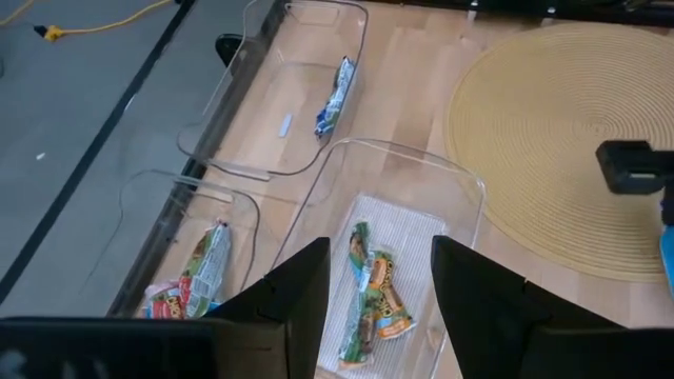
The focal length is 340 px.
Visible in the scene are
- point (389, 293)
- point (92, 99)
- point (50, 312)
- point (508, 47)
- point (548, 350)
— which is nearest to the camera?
point (548, 350)

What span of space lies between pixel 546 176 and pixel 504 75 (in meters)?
0.162

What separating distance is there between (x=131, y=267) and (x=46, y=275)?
1.458 m

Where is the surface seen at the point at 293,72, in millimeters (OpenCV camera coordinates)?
(-73, -190, 534)

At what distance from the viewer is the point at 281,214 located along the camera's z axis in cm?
42.0

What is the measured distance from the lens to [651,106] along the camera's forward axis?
0.422m

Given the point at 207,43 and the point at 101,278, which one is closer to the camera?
the point at 101,278

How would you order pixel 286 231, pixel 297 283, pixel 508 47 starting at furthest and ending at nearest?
pixel 508 47
pixel 286 231
pixel 297 283

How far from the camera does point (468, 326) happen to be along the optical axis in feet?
0.256

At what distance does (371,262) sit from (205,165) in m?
0.262

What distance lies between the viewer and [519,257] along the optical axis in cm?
36.5

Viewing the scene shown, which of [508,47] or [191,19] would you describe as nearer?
[508,47]

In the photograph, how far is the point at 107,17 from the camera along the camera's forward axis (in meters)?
2.037

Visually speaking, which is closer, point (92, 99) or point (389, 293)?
point (389, 293)

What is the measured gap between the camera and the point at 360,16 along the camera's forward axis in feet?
1.851

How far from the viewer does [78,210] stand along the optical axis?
5.018ft

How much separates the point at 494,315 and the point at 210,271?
35.5 cm

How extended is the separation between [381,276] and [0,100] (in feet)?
8.303

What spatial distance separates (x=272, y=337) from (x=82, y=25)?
8.922 feet

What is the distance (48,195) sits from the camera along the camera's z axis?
1.583 meters

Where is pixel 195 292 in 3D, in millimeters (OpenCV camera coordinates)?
(-147, 101, 345)

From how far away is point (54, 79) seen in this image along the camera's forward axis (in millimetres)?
1886

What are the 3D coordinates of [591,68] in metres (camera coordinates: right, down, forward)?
(0.341, -0.169, 0.457)
